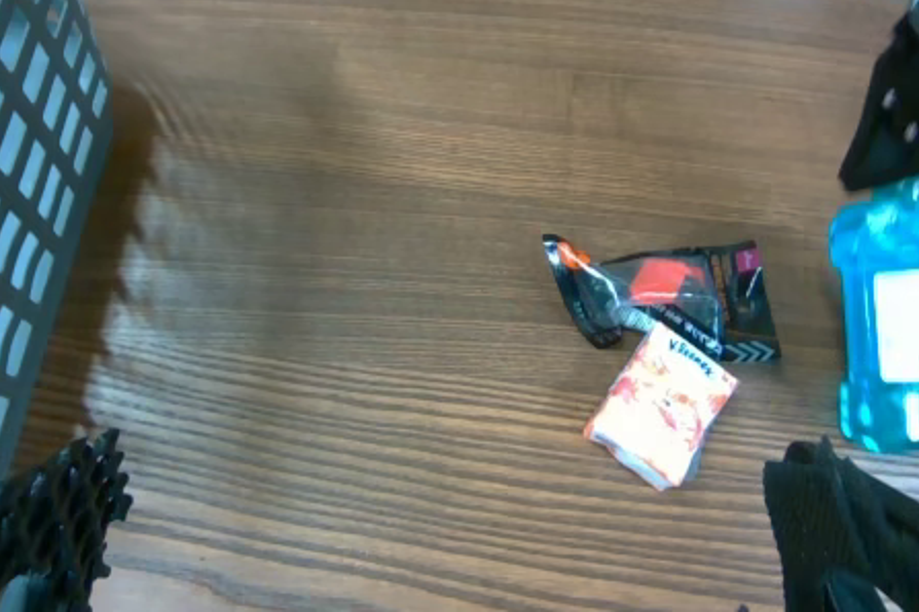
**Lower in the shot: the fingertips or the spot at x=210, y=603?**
In the shot, the spot at x=210, y=603 appears lower than the fingertips.

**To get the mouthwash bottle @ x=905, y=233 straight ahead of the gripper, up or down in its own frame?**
The gripper should go down.

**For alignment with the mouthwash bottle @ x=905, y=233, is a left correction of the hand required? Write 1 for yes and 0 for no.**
0

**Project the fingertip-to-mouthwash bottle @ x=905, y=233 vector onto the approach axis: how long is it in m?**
Still 0.239 m.

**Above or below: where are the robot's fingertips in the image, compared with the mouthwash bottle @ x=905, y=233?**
In the image, the robot's fingertips are below the mouthwash bottle @ x=905, y=233.

